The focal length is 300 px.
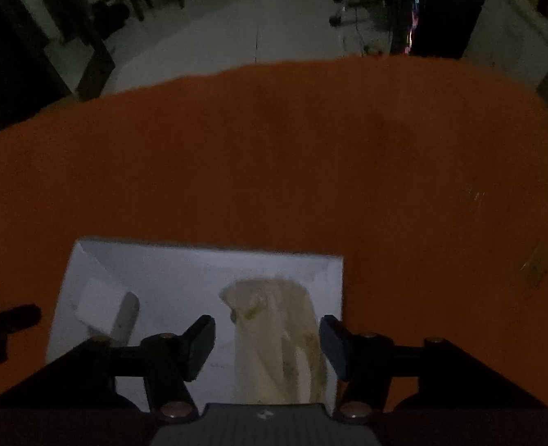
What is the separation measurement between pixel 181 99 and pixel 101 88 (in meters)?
1.25

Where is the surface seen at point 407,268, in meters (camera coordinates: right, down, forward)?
(0.157, 0.050, 0.336)

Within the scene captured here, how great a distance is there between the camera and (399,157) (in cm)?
40.2

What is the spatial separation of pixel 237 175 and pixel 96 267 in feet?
0.74

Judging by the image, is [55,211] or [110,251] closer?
[110,251]

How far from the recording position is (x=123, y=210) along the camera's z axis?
416mm

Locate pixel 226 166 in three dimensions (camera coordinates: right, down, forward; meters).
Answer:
(-0.067, -0.080, 0.425)

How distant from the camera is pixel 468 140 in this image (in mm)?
404

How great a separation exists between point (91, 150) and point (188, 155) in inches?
8.29

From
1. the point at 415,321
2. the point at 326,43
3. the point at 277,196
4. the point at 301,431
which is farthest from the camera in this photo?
the point at 326,43

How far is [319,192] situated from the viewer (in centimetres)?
39.1

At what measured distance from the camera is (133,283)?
0.33 metres

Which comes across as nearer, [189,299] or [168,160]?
[189,299]

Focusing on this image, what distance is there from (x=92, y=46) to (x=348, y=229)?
184.7 cm

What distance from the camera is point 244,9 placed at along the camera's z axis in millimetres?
1591

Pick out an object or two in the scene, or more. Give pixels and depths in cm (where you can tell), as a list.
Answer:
- cream wad (282, 333)
- sheet (188, 268): 33.4 cm
- white block (100, 305): 29.5 cm

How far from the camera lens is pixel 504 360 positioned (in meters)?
0.27

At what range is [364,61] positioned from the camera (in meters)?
0.50
